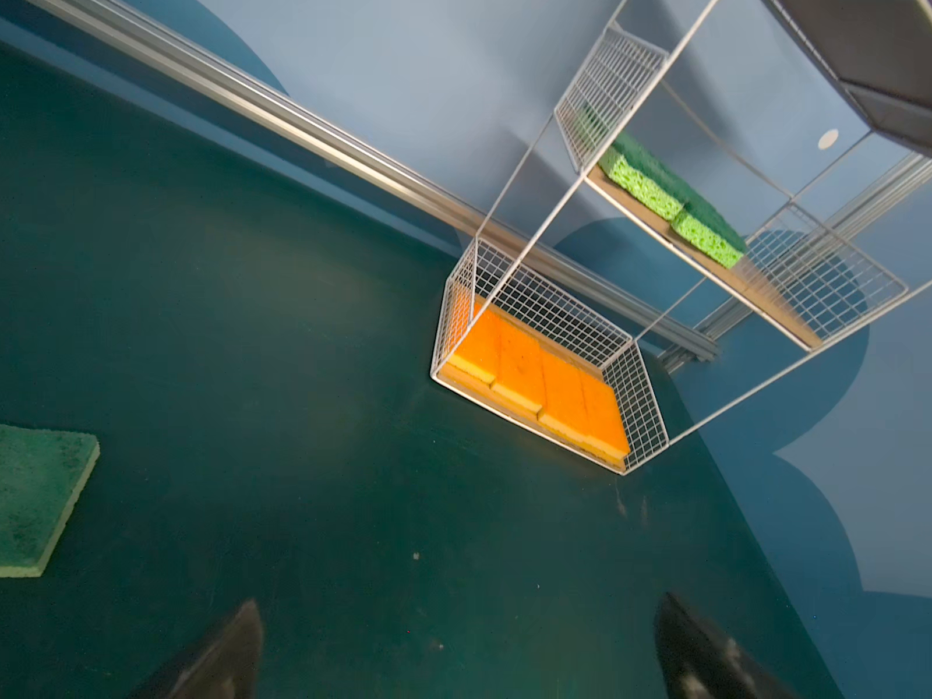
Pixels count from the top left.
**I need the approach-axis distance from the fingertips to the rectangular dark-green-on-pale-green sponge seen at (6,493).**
8.8 centimeters forward.

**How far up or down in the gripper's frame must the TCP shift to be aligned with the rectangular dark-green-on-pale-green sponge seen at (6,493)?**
Move the gripper 5.5 centimeters down.

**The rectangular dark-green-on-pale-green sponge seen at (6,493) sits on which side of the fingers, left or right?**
Left, judging by the image.

